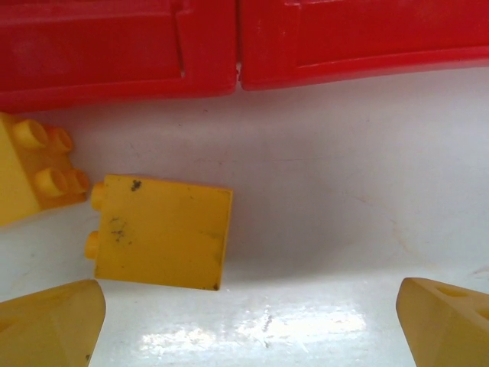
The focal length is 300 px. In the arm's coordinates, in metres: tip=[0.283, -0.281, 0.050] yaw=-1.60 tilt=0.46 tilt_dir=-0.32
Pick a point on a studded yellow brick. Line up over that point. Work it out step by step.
Studded yellow brick: at (38, 169)
Where the gripper would land: (239, 266)
Error right in the image ≈ -0.064 m
Error up in the image ≈ 0.040 m
Image right, in the arm's axes = (cos(yaw), sin(yaw)) = (cos(-1.60), sin(-1.60)) = (-0.029, -1.000)
Image up, in the arm's axes = (-sin(yaw), cos(yaw)) = (1.000, -0.029)
Move = error right × image right + error up × image up = -0.064 × (-0.029, -1.000) + 0.040 × (1.000, -0.029) = (0.042, 0.063) m
Target = tip + move = (0.283, -0.281) + (0.042, 0.063) = (0.325, -0.218) m
Length of the move = √(0.042² + 0.063²) = 0.076 m
Lined up before moving (within 0.02 m)? 0.076 ≥ 0.02, so no
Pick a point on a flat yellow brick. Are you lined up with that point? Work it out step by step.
Flat yellow brick: at (161, 232)
Where the gripper would land: (239, 266)
Error right in the image ≈ -0.027 m
Error up in the image ≈ 0.020 m
Image right, in the arm's axes = (cos(yaw), sin(yaw)) = (cos(-1.60), sin(-1.60)) = (-0.029, -1.000)
Image up, in the arm's axes = (-sin(yaw), cos(yaw)) = (1.000, -0.029)
Move = error right × image right + error up × image up = -0.027 × (-0.029, -1.000) + 0.020 × (1.000, -0.029) = (0.021, 0.026) m
Target = tip + move = (0.283, -0.281) + (0.021, 0.026) = (0.304, -0.255) m
Length of the move = √(0.021² + 0.026²) = 0.033 m
Lined up (within 0.02 m)? 0.033 ≥ 0.02, so no
